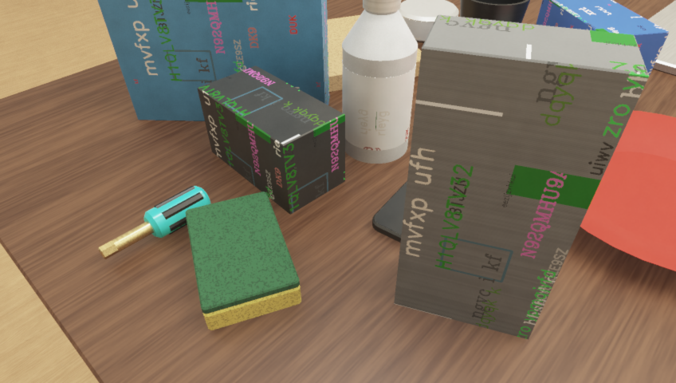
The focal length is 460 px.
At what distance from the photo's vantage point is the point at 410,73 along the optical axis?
382 millimetres

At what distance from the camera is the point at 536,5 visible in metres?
0.734

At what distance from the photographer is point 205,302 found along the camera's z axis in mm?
284

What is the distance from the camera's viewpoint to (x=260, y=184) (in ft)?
1.293

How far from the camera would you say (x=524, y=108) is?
0.644 ft

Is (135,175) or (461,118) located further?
(135,175)

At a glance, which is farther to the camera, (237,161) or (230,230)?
(237,161)

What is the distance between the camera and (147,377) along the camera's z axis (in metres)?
0.274

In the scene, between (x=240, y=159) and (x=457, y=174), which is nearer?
(x=457, y=174)

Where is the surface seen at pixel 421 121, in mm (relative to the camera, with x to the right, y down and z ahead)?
(39, -32, 216)

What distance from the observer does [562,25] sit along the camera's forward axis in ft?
1.709

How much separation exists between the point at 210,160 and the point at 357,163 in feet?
0.450

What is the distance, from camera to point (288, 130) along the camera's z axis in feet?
1.138

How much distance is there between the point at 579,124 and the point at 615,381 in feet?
0.548

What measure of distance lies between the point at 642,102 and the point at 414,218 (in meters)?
0.397

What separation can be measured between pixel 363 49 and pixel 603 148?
0.214m

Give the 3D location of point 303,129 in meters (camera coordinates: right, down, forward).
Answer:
(-0.026, -0.046, 0.347)

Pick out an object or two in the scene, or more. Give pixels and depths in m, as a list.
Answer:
- screwdriver (159, 219): 0.345 m
- sponge (241, 260): 0.309 m
- box (275, 136): 0.341 m
- bottle (378, 83): 0.375 m
